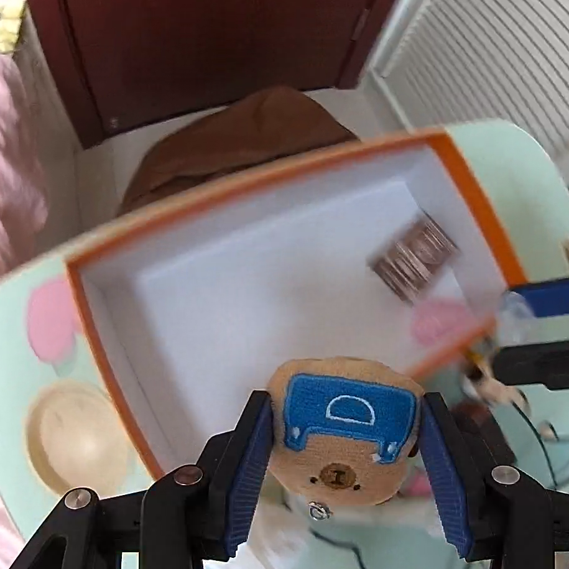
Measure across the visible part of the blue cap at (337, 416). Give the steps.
True size ~ 4.0 cm
Endpoints: (284, 409), (413, 427)
Size in the image = sqrt((413 - 284)**2 + (427 - 409)**2) = 130 px
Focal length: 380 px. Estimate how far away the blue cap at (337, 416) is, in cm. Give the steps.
Distance from the camera = focal length * true size / size in the image = 380 * 4.0 / 130 = 11.7 cm
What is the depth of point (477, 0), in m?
0.58
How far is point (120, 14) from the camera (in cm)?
49.2
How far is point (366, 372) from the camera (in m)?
0.12
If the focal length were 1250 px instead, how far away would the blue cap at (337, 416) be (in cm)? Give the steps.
Distance from the camera = focal length * true size / size in the image = 1250 * 4.0 / 130 = 38.5 cm
